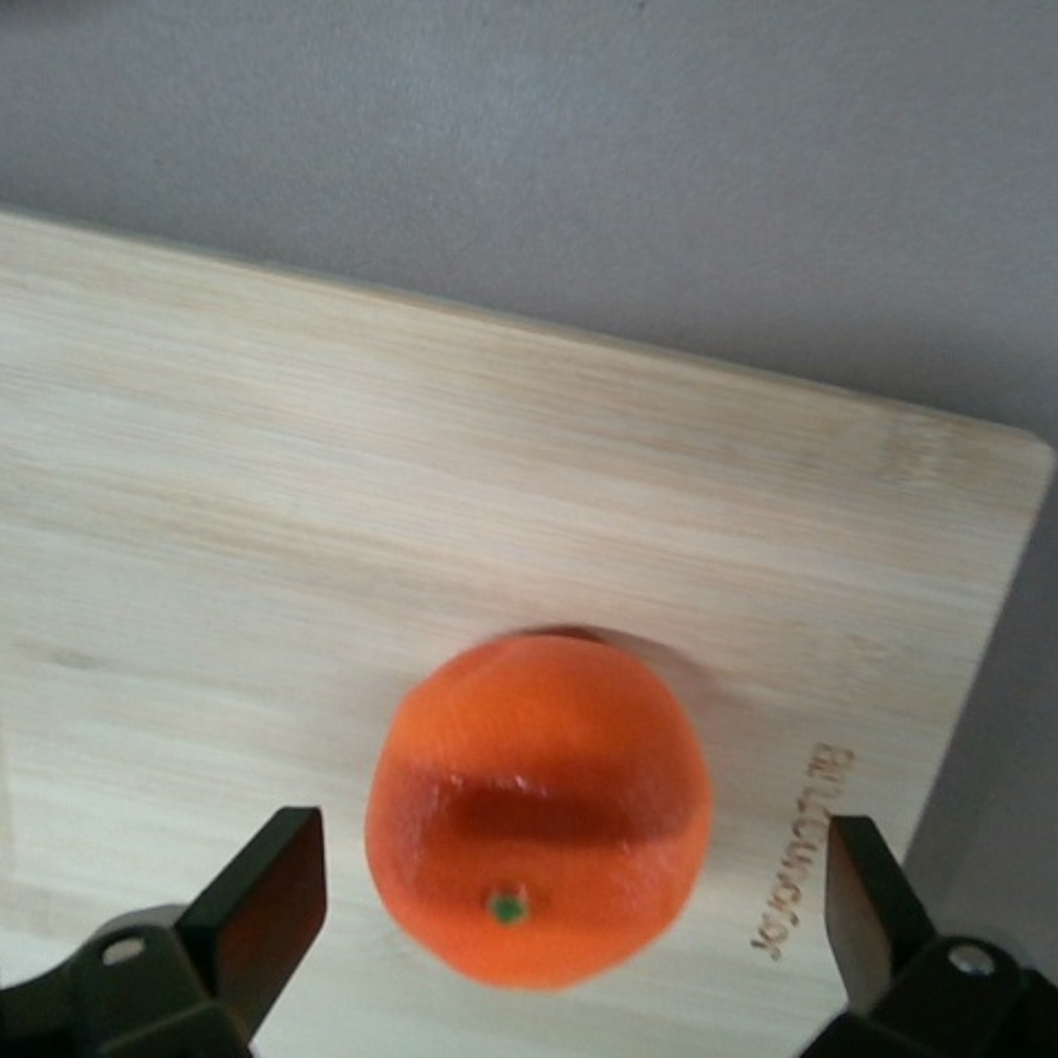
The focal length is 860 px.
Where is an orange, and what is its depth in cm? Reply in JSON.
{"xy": [541, 805], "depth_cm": 16.4}
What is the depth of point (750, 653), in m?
0.208
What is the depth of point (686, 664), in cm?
21.0
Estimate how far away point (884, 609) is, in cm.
20.2
